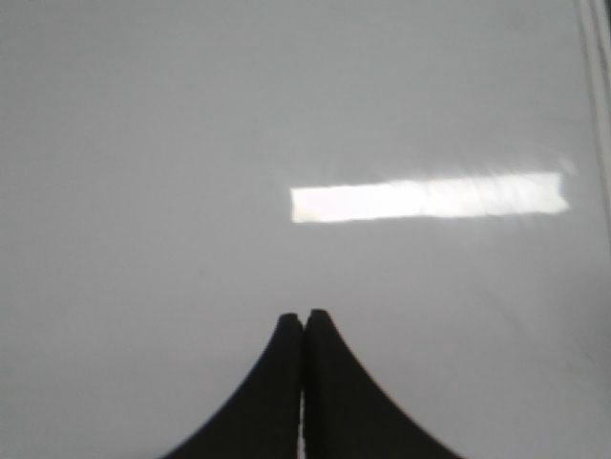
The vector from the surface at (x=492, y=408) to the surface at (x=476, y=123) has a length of 17.0 centimetres.
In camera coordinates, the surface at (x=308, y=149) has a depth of 31.7 centimetres.
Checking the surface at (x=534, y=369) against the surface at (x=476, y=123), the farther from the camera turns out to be the surface at (x=476, y=123).
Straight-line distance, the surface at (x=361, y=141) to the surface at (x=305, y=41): 10.2 centimetres.
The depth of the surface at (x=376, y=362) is 25.4 centimetres.
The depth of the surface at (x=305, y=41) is 35.8 centimetres.
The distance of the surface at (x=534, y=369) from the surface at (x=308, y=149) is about 18.5 centimetres.
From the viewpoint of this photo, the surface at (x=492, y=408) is 23.8 centimetres away.
